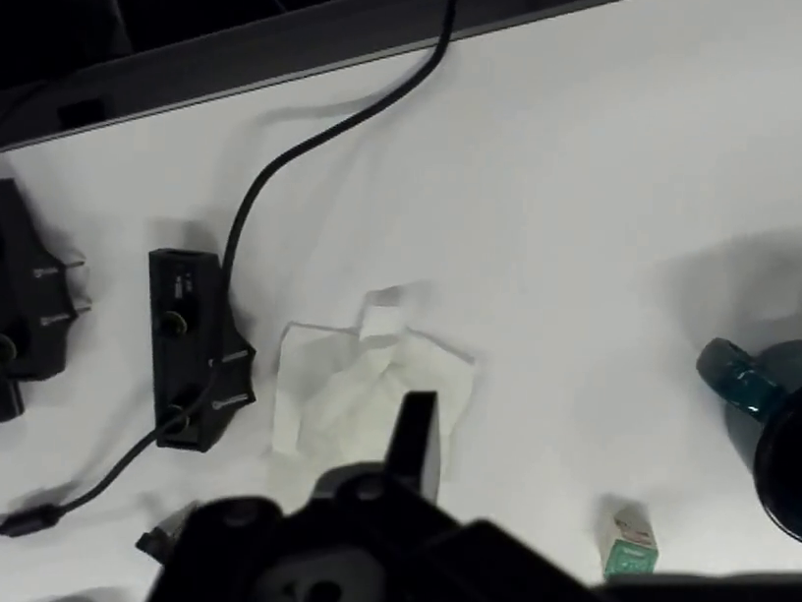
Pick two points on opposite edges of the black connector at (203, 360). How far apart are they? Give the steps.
Actual size: about 13.8 cm
Edge pixels: (200, 251), (207, 450)
Size in pixels = sqrt((207 - 200)^2 + (450 - 251)^2) = 199 px
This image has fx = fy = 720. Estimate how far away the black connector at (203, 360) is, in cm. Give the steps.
Depth = focal length * actual size / size in pixels = 720 * 13.8 / 199 = 49.9 cm
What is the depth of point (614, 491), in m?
0.498
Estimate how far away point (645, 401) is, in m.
0.483
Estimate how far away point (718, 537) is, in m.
0.500
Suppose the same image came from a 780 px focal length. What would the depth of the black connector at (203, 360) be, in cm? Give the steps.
Depth = focal length * actual size / size in pixels = 780 * 13.8 / 199 = 54.1 cm
